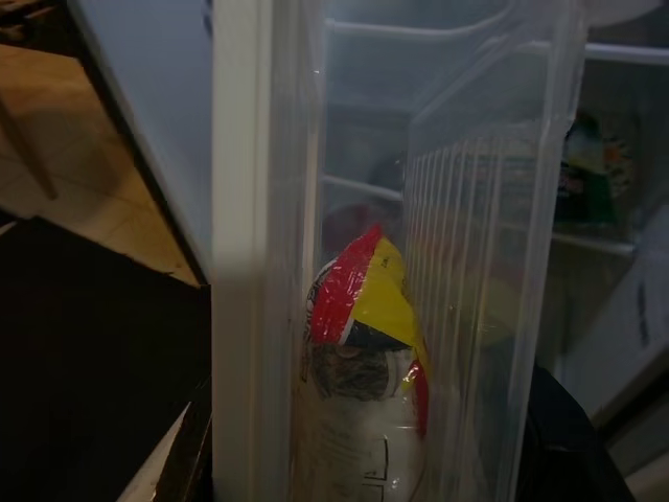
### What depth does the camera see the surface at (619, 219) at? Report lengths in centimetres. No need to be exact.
roughly 43 centimetres

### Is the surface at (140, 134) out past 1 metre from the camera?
no

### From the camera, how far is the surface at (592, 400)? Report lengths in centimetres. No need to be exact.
roughly 47 centimetres

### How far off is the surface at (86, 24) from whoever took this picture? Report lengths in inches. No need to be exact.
roughly 13 inches

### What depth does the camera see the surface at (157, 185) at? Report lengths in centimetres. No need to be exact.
roughly 45 centimetres

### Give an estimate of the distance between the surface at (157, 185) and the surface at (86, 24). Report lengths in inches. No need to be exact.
roughly 7 inches

